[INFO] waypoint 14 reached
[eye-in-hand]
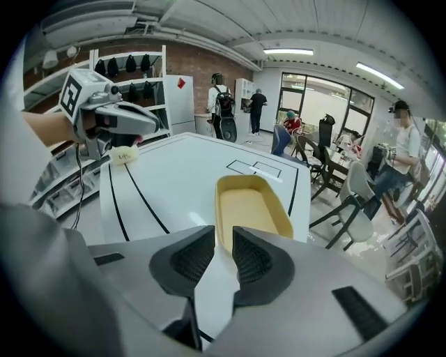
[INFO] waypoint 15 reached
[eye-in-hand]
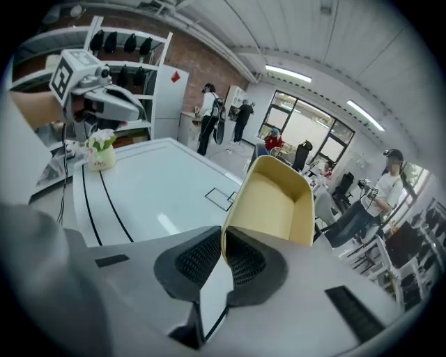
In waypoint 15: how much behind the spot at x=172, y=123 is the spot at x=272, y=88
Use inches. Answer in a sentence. The gap is 59.8 inches.
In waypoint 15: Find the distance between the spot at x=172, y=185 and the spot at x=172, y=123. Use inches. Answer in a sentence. The distance is about 75.8 inches.
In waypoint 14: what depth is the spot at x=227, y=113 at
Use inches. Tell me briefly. About 65.3 inches from the camera.
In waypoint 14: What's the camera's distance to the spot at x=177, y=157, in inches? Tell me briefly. Depth: 16.4 inches.
